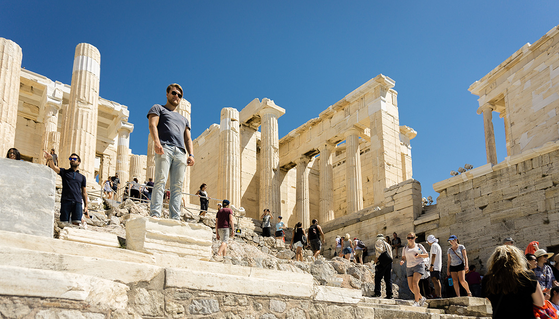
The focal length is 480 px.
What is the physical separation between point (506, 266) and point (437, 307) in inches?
199

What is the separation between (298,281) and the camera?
5625mm

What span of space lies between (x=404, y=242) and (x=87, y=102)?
12.4 m

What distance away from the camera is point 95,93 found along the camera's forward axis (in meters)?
17.9

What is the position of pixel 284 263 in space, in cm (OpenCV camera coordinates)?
(12, 255, 1167)

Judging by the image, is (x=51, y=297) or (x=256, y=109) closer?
(x=51, y=297)

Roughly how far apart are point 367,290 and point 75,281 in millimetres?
8887

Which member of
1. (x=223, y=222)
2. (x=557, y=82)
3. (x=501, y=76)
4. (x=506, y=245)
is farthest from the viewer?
(x=501, y=76)

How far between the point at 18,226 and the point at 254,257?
7725 millimetres

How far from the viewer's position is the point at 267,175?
80.5ft

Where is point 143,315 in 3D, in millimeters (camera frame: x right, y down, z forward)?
(-1209, 1392, 4238)

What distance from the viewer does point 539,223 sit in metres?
12.8

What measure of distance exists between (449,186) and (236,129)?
40.5 feet

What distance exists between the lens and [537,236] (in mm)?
12688

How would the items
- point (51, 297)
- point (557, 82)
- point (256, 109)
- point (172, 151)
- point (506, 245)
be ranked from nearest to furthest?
point (51, 297) → point (506, 245) → point (172, 151) → point (557, 82) → point (256, 109)

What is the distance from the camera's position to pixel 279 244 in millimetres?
15203

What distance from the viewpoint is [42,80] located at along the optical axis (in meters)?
22.5

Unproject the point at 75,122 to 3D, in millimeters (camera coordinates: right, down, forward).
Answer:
(-7265, -1330, 16922)

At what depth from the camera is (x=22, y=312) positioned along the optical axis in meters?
3.42

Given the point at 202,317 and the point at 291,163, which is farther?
the point at 291,163

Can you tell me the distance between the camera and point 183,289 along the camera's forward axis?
4.55m

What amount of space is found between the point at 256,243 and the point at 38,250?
37.3 feet

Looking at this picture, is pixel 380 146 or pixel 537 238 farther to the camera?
pixel 380 146
